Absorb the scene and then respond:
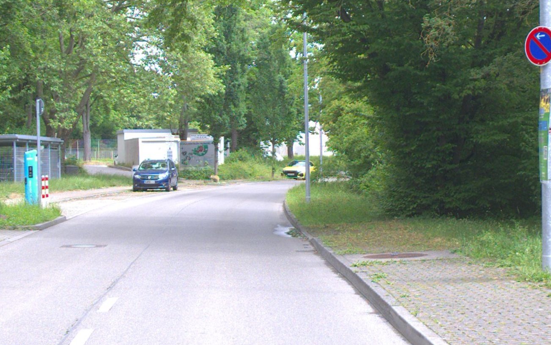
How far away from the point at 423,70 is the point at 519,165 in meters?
3.04

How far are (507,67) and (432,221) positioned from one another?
543 centimetres

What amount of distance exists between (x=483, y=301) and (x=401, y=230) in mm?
13932

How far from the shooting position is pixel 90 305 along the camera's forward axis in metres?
15.4

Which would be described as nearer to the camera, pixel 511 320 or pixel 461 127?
pixel 511 320

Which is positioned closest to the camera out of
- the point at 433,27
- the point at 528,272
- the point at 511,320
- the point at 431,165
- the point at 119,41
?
the point at 511,320

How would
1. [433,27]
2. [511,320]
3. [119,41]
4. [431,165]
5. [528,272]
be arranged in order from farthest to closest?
[119,41] > [431,165] > [433,27] > [528,272] > [511,320]

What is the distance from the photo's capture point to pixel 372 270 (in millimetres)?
18316

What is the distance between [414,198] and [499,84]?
3760mm

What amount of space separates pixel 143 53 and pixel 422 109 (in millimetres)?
48661

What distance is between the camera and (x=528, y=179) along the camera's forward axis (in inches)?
1171

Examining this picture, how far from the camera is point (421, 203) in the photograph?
3164cm

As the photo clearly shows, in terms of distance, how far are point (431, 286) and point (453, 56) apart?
13591 mm

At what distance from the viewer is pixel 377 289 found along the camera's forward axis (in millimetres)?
15945

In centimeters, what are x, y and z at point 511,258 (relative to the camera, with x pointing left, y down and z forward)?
(-303, 110, 1867)

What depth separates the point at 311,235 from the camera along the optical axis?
29.7 m

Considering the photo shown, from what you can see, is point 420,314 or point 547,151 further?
point 547,151

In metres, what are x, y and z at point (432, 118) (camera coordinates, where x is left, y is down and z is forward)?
(-3.25, -1.11, 30.05)

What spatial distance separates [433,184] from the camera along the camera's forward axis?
103 ft

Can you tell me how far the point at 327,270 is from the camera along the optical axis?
20.4 metres

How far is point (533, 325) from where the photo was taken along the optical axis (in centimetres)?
1207

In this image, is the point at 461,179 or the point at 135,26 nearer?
the point at 461,179

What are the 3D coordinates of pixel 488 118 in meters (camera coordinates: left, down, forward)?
(-4.59, -1.15, 31.29)
